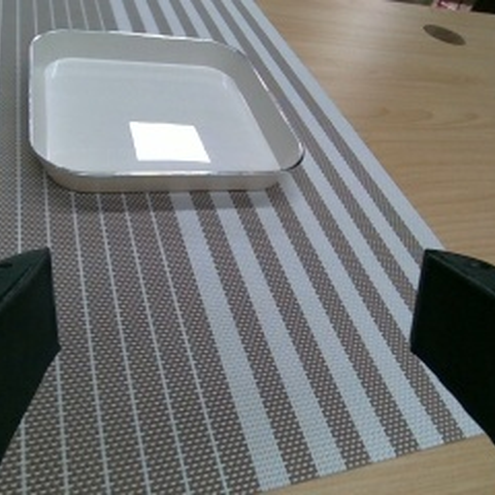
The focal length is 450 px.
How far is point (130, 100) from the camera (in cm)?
29.1
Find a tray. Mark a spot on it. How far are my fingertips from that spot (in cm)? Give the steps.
Where the fingertips would meet: pixel (234, 277), depth ≈ 11.4 cm
Tray: pixel (157, 116), depth ≈ 28.4 cm
Ahead = object depth − fingertip depth = 28.4 − 11.4 = 17.0 cm
Right of the fingertips ≈ -3.4 cm
Down from the fingertips ≈ -9.1 cm
Straight-line distance = √(ahead² + right² + down²) = √(17.0² + (-3.4)² + (-9.1)²) = 19.6 cm
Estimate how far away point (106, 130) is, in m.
0.264
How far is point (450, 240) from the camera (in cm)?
26.0
